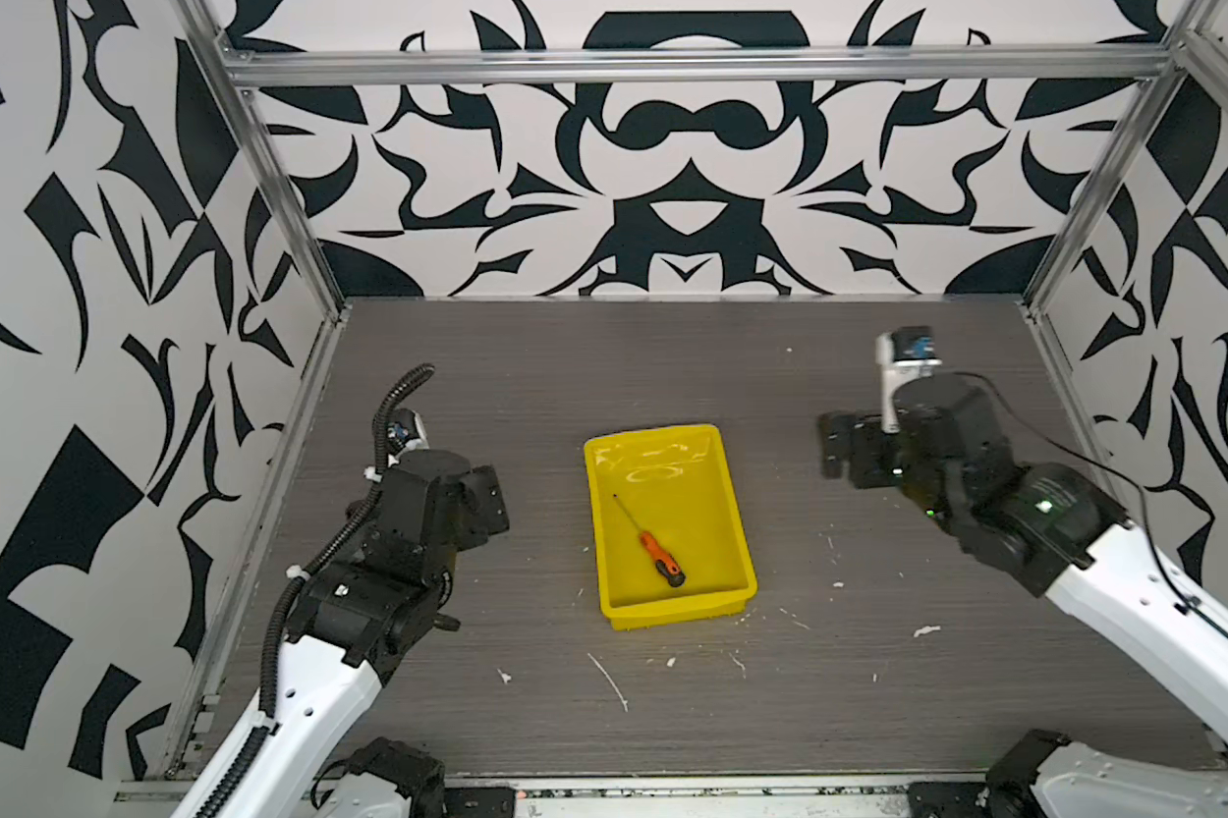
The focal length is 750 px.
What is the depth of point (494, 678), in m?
0.855
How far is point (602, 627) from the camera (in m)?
0.887
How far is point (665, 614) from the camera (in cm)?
83.6
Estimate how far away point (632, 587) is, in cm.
91.7
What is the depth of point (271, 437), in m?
1.122
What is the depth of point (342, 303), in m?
1.270
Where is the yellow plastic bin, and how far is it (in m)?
(673, 544), 0.946 m
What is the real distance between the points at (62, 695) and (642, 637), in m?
0.672
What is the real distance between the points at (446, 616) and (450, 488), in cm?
13.3
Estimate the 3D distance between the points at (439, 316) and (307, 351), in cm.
22.1
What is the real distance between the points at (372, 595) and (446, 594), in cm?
8.5
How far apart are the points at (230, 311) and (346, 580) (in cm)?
63.1
